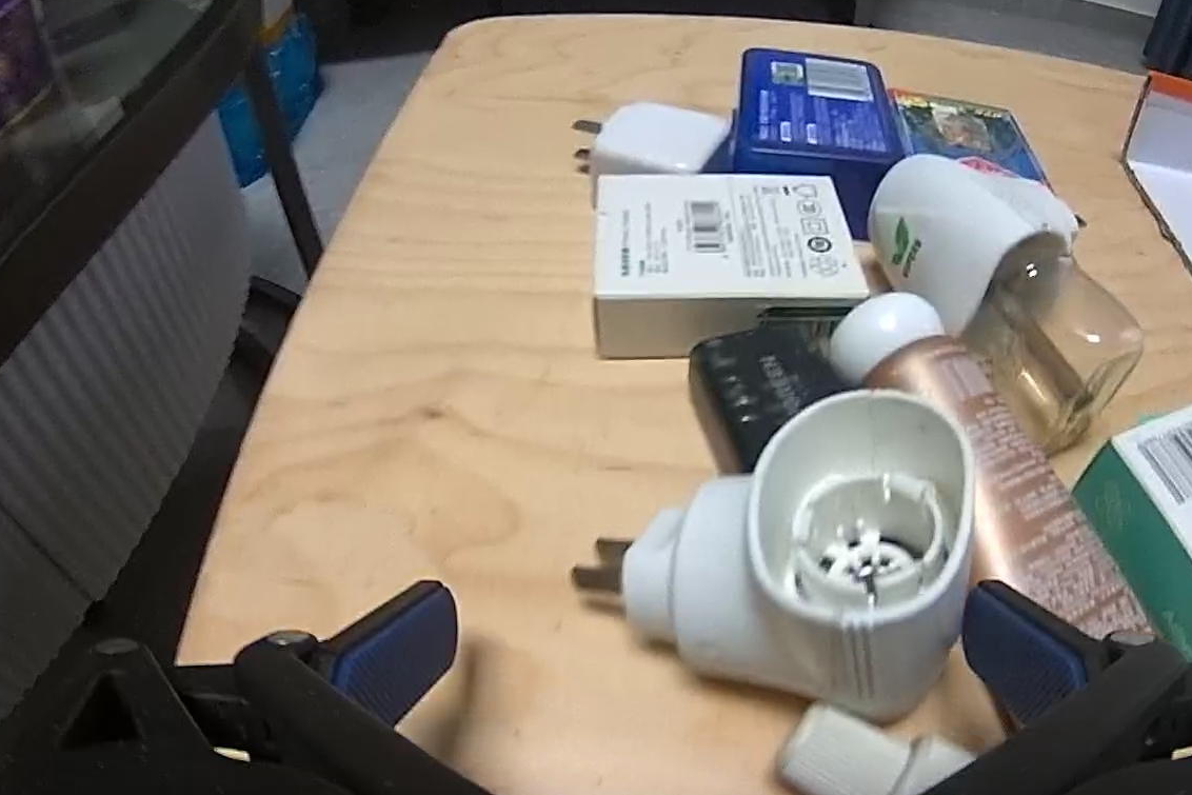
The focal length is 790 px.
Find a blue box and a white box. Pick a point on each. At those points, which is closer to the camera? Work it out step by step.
Blue box: at (811, 115), depth ≈ 26.7 cm
White box: at (694, 253), depth ≈ 22.4 cm
Comparison: 22.4 < 26.7
Closer: white box
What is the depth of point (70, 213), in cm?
19.2
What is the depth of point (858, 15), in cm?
113.6
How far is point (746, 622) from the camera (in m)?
0.140
